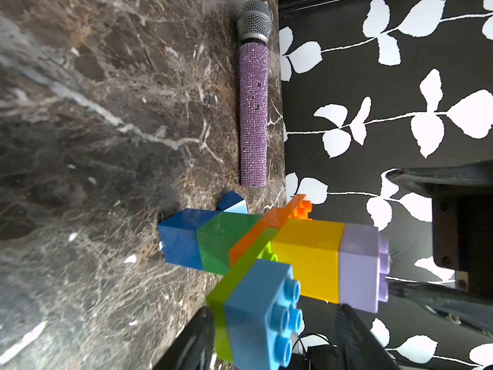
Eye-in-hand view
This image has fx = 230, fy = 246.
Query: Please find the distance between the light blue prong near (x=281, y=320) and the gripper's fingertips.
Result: 1.0 cm
